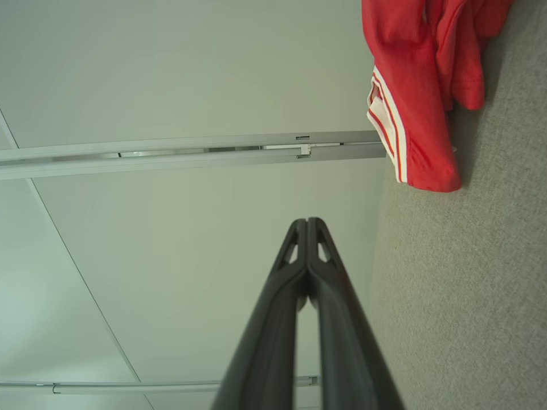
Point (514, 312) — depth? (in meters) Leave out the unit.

0.15

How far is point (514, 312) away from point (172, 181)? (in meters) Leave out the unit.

0.47

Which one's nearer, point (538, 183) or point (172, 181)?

point (538, 183)

